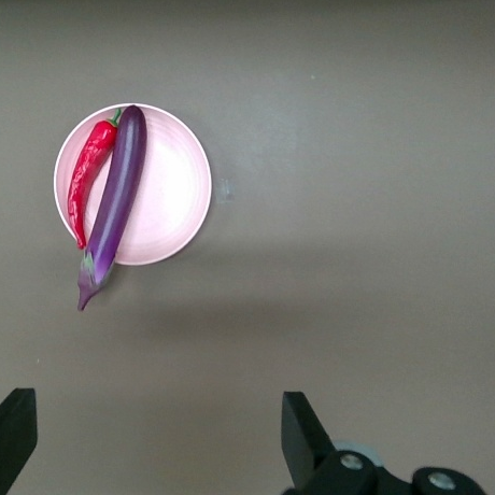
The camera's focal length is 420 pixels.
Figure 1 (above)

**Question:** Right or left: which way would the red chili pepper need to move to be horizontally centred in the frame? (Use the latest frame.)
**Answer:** right

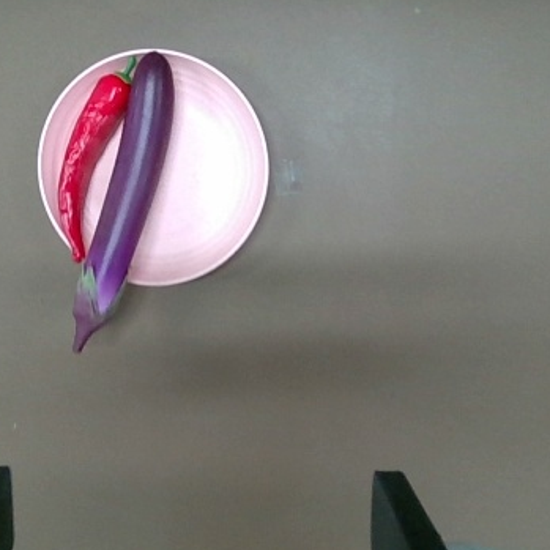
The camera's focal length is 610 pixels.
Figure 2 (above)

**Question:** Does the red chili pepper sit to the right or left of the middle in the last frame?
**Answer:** left

